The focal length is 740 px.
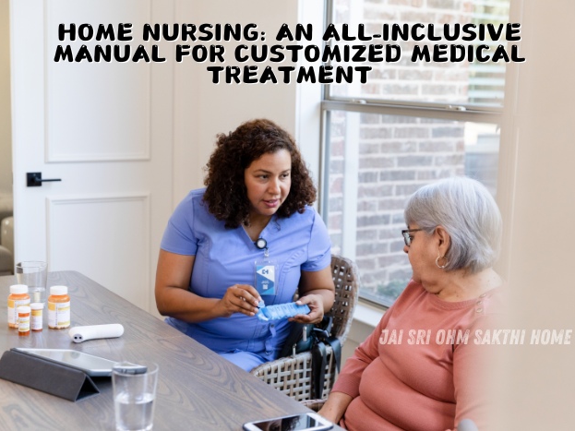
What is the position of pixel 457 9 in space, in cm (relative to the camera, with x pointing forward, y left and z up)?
(281, -64, 78)

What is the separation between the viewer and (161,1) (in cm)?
392

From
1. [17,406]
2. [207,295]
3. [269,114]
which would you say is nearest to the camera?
[17,406]

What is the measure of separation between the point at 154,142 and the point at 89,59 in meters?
0.54

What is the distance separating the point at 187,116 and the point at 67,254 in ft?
3.15

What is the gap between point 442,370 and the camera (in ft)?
5.49

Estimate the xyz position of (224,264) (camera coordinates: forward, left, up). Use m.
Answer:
(2.36, 0.20, -0.16)

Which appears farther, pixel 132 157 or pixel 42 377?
pixel 132 157

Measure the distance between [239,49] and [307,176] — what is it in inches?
56.8

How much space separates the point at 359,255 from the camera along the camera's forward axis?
10.8 ft

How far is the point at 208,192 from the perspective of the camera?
2418 millimetres

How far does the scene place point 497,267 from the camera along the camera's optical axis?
0.21 metres

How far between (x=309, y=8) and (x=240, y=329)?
5.36 feet

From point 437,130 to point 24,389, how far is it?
186 cm

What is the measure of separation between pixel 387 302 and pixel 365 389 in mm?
1335

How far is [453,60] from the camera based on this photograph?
9.32 ft

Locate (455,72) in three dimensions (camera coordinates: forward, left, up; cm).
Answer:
(286, -65, 55)

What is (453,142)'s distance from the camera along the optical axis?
9.22ft

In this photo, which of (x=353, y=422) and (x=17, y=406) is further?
(x=353, y=422)

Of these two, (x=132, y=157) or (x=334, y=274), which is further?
(x=132, y=157)

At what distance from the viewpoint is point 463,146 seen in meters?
2.73

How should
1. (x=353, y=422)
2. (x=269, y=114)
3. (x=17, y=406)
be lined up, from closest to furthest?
(x=17, y=406), (x=353, y=422), (x=269, y=114)

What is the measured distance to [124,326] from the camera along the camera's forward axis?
6.72 ft
